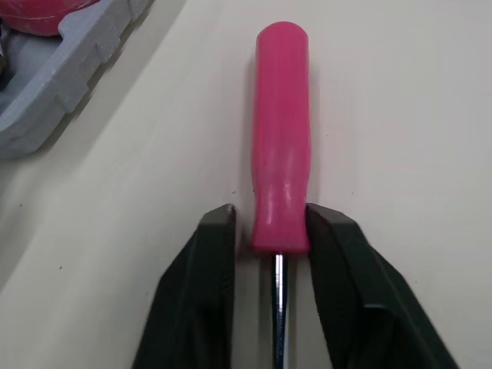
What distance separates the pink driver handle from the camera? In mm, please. approximately 94 millimeters
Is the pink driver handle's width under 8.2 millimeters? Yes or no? no
